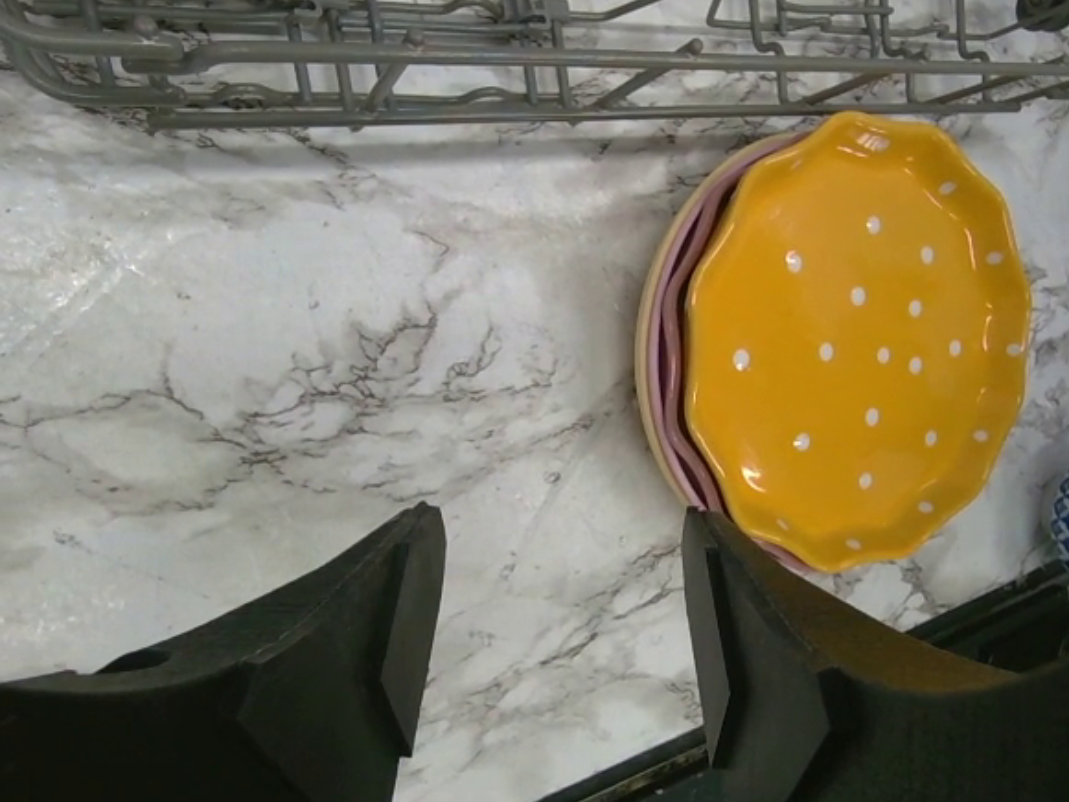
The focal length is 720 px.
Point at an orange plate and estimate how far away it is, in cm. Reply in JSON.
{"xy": [860, 297], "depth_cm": 32.1}
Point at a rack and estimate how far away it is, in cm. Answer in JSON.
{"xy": [990, 39], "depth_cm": 41.6}
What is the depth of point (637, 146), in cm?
31.4
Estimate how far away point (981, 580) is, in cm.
48.2
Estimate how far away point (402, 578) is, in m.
0.117
